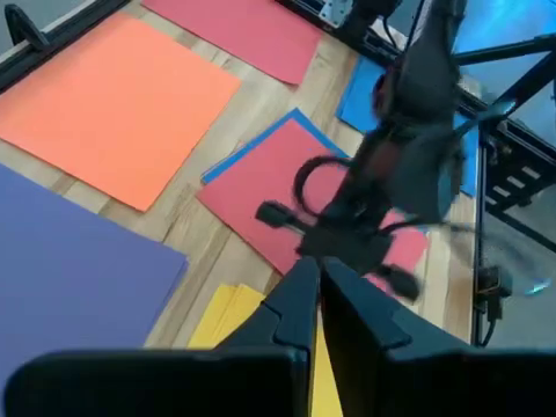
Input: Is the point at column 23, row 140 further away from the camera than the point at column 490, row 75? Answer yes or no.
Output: No.
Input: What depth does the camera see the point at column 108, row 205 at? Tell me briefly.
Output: It's about 17.9 in away.
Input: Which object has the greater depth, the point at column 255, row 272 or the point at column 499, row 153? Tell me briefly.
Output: The point at column 499, row 153.
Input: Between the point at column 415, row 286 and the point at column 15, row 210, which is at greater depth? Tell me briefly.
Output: The point at column 15, row 210, it's more distant.
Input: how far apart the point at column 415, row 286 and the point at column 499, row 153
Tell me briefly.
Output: Straight line: 27.3 in.
